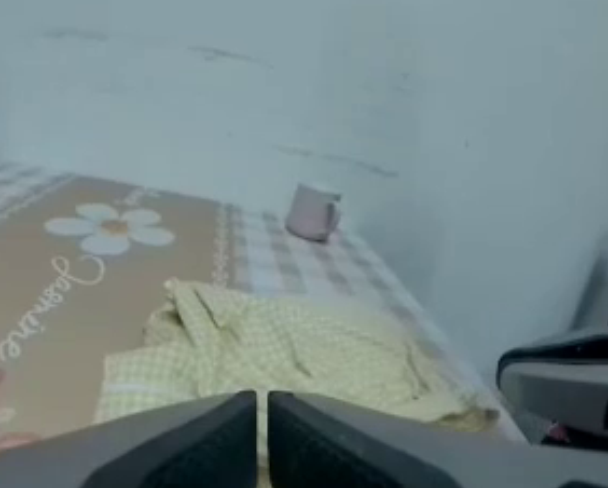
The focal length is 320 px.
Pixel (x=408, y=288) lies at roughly 810 mm from the camera.
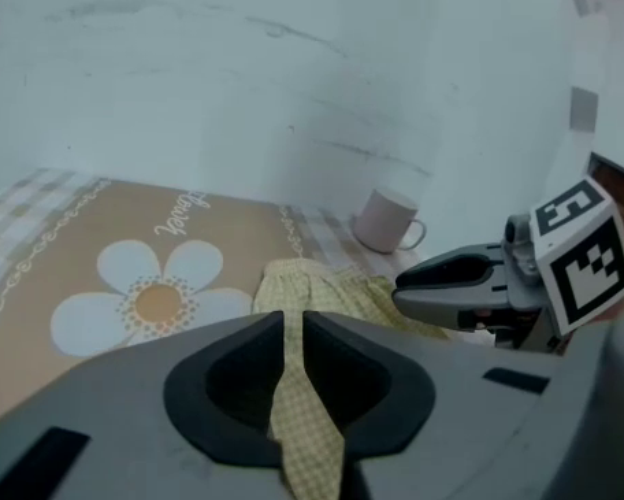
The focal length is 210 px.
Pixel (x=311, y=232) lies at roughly 330 mm from the camera.
